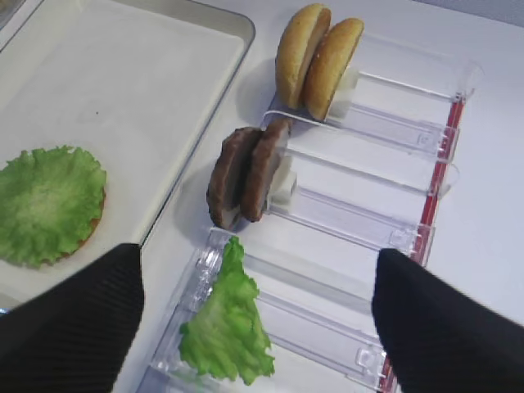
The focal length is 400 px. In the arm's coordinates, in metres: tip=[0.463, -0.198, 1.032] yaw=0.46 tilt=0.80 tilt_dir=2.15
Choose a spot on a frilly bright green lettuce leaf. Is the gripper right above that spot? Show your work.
Frilly bright green lettuce leaf: pixel (51, 188)
Spot straight below the gripper: (293, 325)
Offset right in the image ≈ -0.217 m
Offset up in the image ≈ 0.119 m
Image right, in the arm's axes = (cos(yaw), sin(yaw)) = (cos(0.46), sin(0.46)) = (0.896, 0.444)
Image up, in the arm's axes = (-sin(yaw), cos(yaw)) = (-0.444, 0.896)
Move = offset right * image right + offset up * image up = -0.217 * (0.896, 0.444) + 0.119 * (-0.444, 0.896) = (-0.247, 0.010) m
Target = tip + move = (0.463, -0.198) + (-0.247, 0.010) = (0.216, -0.188) m
Length of the move = sqrt((-0.247)^2 + 0.010^2) = 0.247 m
Lined up (within 0.02 m)? 0.247 >= 0.02, so no
